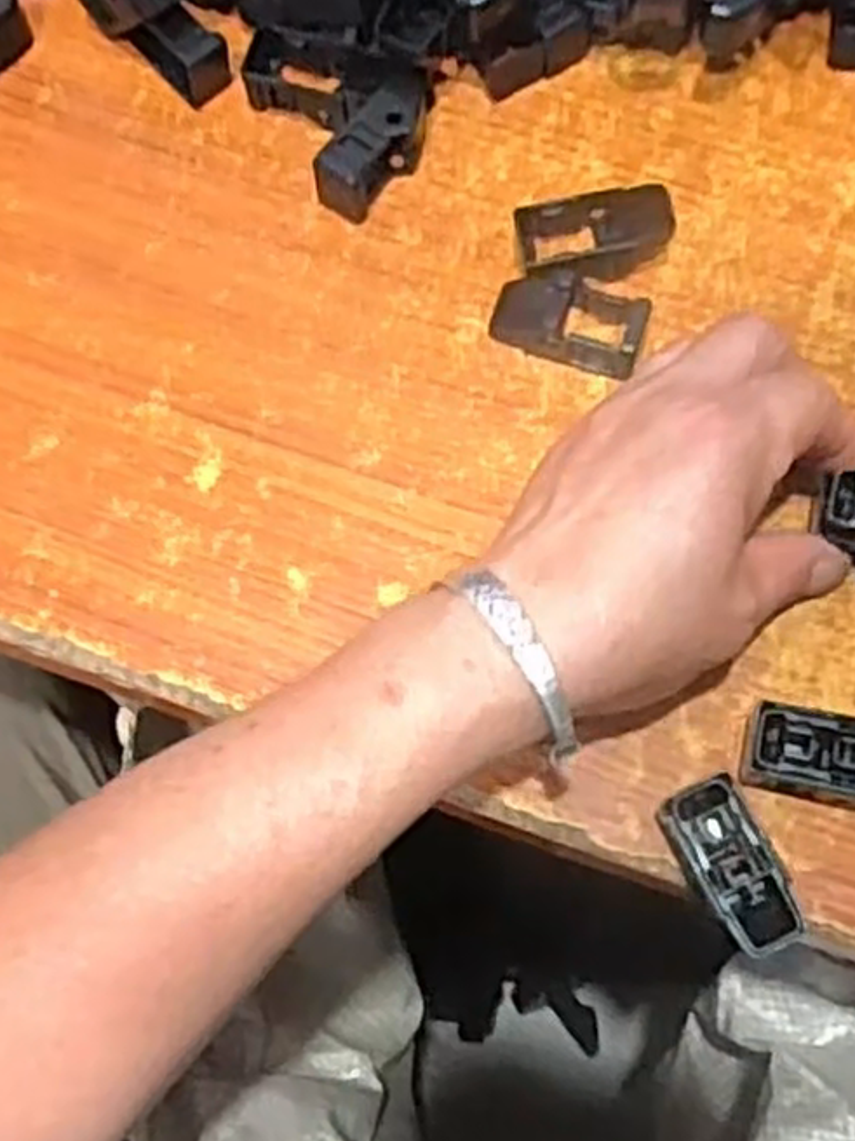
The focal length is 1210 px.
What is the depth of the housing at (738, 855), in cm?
34.3
